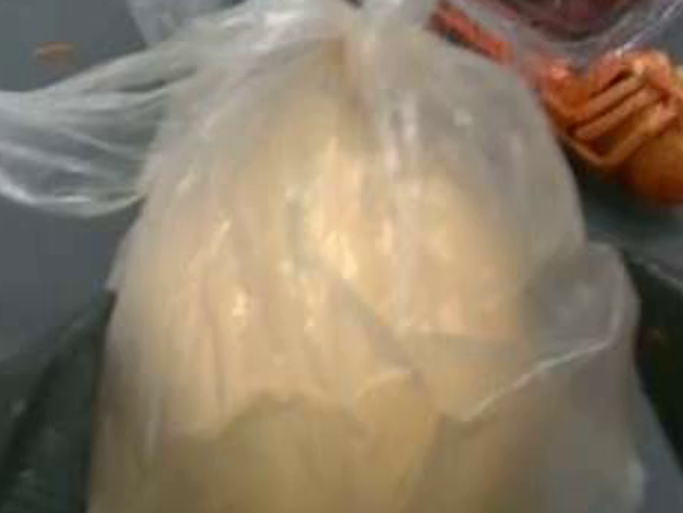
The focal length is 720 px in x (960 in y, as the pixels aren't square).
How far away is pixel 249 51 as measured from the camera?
4.72 inches

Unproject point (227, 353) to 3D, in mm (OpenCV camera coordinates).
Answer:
(-16, 10, 98)

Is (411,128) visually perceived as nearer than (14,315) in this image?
Yes

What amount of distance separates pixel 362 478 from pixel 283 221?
28 mm

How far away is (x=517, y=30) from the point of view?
9.12 inches

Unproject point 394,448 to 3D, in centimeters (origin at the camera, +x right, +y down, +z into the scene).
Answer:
(0.7, 1.9, 9.7)

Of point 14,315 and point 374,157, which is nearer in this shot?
point 374,157

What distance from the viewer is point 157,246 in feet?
0.354

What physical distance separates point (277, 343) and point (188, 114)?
0.039m

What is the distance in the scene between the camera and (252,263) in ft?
0.328

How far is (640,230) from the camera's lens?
212mm

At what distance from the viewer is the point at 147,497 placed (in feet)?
0.348

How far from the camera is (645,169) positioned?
0.206m

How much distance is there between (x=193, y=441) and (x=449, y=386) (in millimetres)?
35

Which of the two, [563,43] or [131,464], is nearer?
[131,464]

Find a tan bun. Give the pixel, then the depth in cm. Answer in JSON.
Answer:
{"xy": [354, 334], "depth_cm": 9.6}

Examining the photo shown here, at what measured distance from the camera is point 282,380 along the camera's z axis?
0.096 meters
